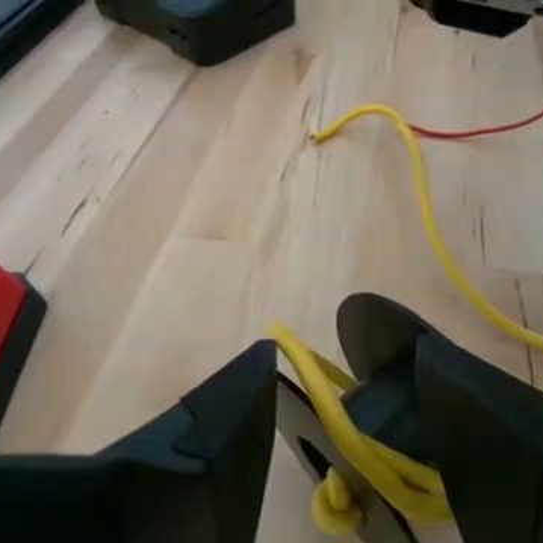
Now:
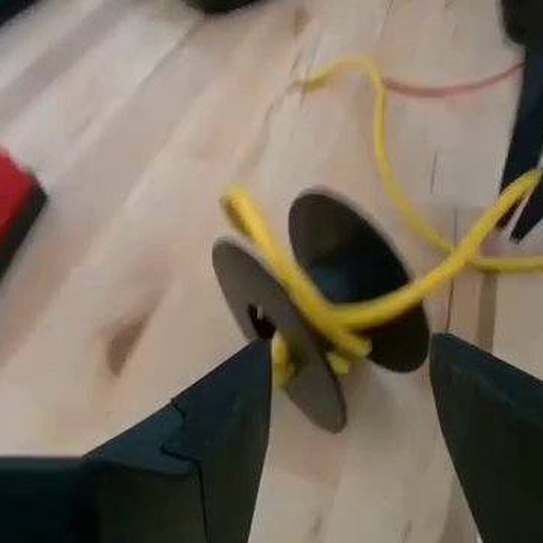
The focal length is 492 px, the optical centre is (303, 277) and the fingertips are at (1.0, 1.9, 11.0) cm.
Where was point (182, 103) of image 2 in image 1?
[186, 171]
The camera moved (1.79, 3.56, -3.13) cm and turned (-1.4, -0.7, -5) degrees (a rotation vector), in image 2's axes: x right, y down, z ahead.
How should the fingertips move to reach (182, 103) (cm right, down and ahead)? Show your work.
In image 1: (186, 171)
Lens distortion: small
With the camera's turn undone = (186, 171) rotated by (1.4, 0.7, 5) degrees = (202, 149)
Disparity in y = 149 - 103 = 46 px
Pixels from centre = 149 - 277 = -128 px
Depth = (focal length * move down - pixels from centre * move ahead) / disparity = (492 * 3.56 - (-128) * (-3.13)) / 46 = (1751.52 - 400.64) / 46 = 1350.88 / 46 = 29.4 cm
Right of the camera = (x - centre x) * depth / focal length = (182 - 303) * 29.4 / 492 = -7.2 cm
Down from the camera = (y - centre y) * depth / focal length = (103 - 277) * 29.4 / 492 = -10.4 cm
Offset = (right, down, depth) - fingertips = (-7.2, -10.4, 29.4) - (1.0, 1.9, 11.0) = (-8.2, -12.3, 18.4) cm
Between the fingers? no
